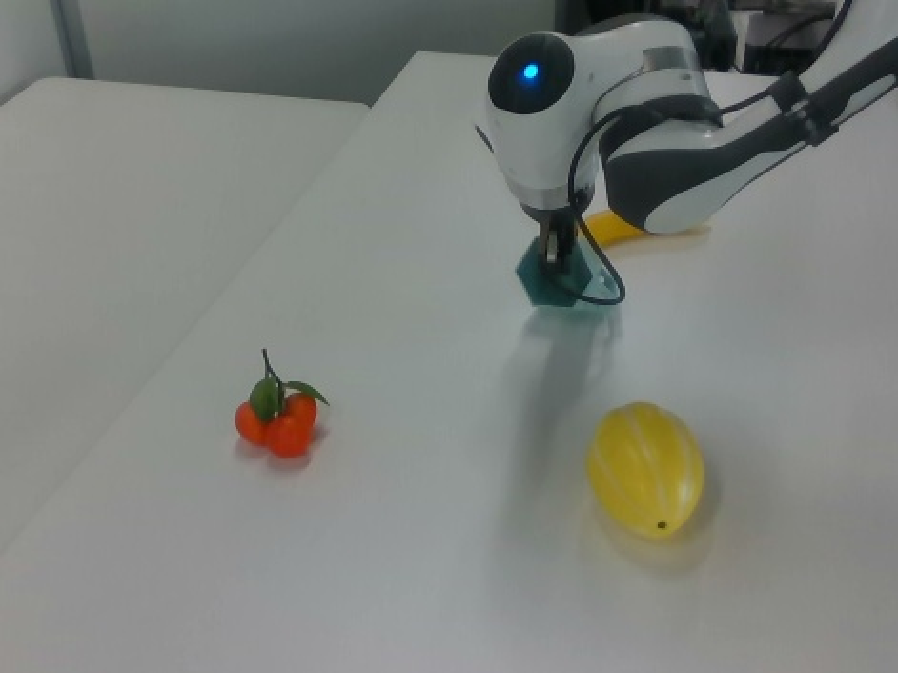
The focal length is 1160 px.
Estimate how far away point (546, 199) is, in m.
1.046
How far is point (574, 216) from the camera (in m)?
1.109
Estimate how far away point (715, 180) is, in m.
0.898
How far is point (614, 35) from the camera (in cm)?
93.5
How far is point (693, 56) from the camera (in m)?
0.943
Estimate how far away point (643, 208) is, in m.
0.921
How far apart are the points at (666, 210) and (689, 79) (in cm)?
10.9
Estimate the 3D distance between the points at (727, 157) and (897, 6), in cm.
15.1
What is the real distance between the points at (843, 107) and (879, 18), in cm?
6.7
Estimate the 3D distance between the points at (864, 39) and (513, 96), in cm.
25.5
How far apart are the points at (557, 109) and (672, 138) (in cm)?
9.1
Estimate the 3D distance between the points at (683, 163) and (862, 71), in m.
0.138
